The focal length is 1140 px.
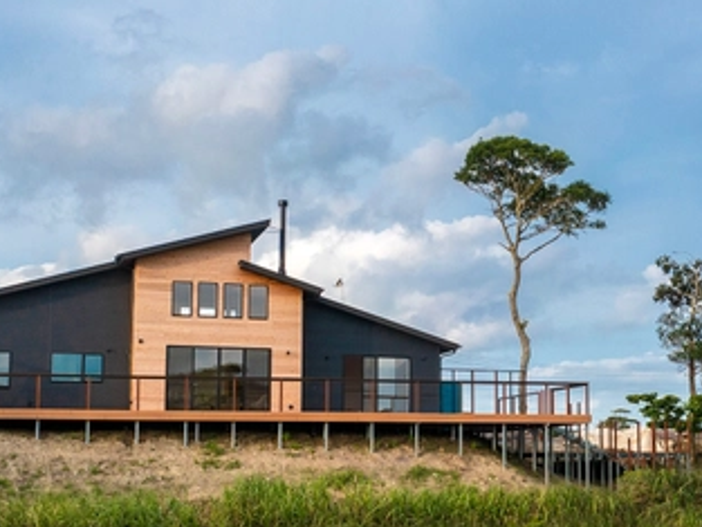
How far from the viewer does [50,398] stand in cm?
2782

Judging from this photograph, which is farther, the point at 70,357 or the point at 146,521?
the point at 70,357

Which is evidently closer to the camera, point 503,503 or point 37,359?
point 503,503

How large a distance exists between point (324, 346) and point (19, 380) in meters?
7.32

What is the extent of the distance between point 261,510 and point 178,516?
55.7 inches

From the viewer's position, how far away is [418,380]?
28.1 metres

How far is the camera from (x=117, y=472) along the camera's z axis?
23838 millimetres

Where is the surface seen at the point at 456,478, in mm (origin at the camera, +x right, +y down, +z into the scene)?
(2282, 4669, 24481)

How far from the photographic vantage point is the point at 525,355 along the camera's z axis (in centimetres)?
3362

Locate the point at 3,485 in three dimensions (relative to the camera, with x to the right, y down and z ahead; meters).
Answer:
(-6.67, 4.30, 22.59)

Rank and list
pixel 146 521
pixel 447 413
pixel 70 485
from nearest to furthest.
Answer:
pixel 146 521, pixel 70 485, pixel 447 413

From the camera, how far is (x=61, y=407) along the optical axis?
27956 mm

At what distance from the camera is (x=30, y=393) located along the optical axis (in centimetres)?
2763

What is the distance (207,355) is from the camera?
28093 mm

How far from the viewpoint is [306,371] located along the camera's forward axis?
2905cm

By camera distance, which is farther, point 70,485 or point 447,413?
point 447,413

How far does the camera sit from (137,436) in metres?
25.9

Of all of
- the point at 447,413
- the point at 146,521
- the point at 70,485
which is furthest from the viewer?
the point at 447,413

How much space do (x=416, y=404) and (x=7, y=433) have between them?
9.49 metres

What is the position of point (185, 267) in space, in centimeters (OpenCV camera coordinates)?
(-401, 13, 2846)

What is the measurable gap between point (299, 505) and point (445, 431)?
8.80 meters

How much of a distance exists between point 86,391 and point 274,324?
470 cm

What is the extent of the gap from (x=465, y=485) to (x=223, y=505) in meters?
5.65
